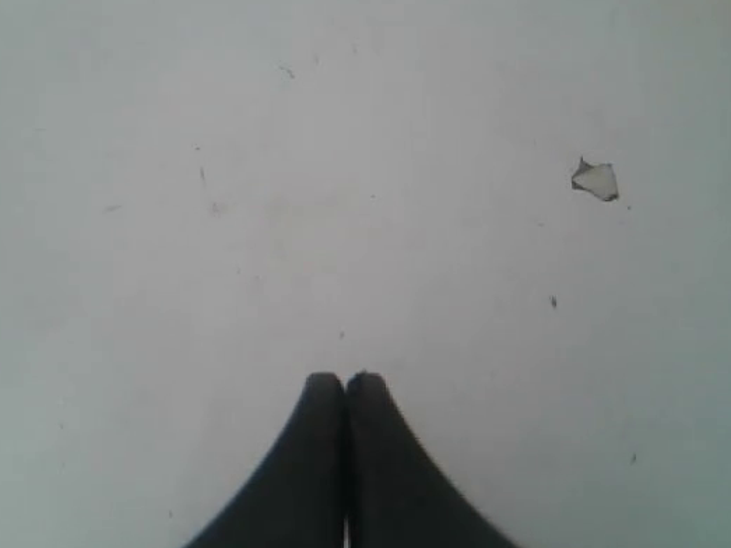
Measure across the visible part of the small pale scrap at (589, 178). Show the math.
True size: about 1.8 cm
Edges: (574, 175), (616, 184)
Size in the image = sqrt((616 - 574)^2 + (184 - 175)^2) = 43 px
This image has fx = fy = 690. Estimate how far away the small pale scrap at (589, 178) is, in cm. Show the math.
Distance from the camera = focal length * true size / size in the image = 690 * 1.8 / 43 = 28.9 cm
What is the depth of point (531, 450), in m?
0.218
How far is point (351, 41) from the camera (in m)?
0.313
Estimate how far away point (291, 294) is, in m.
0.234
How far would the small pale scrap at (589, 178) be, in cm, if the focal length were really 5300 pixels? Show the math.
Distance from the camera = focal length * true size / size in the image = 5300 * 1.8 / 43 = 221.9 cm
